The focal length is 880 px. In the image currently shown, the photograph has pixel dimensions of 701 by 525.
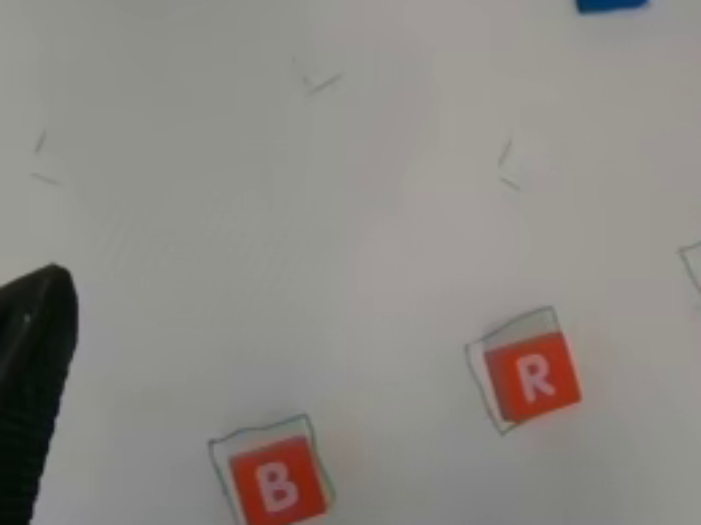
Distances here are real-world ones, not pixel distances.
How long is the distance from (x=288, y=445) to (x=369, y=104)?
0.14 metres

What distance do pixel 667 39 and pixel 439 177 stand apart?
124 millimetres

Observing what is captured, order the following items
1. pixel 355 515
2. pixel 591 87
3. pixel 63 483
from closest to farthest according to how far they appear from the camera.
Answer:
pixel 63 483, pixel 355 515, pixel 591 87

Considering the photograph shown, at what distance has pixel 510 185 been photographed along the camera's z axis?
368mm

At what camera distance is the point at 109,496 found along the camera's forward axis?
0.32m

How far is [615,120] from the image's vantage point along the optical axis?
15.06 inches

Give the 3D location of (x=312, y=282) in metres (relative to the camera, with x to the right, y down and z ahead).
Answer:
(-0.015, 0.008, 0.344)

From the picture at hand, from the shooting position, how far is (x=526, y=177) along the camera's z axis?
37.0 centimetres

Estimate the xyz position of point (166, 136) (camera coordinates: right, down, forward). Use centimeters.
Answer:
(-7.1, -4.8, 34.0)

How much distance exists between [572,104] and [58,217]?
216mm

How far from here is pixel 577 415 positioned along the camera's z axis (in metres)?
0.36

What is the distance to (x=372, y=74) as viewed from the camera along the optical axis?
361 millimetres

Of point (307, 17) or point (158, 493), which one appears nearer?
point (158, 493)

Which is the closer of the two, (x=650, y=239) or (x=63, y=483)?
(x=63, y=483)

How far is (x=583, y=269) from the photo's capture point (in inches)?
14.57

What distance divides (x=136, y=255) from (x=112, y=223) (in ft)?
0.05

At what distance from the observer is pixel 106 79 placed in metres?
0.34

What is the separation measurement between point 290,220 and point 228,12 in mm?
86

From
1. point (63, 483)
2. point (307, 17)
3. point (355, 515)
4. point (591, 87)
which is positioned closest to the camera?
point (63, 483)

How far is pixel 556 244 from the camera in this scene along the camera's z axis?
36.9 centimetres

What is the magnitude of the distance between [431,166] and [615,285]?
3.69 inches

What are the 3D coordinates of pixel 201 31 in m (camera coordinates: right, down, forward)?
(-0.058, -0.090, 0.348)

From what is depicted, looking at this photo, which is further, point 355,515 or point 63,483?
point 355,515
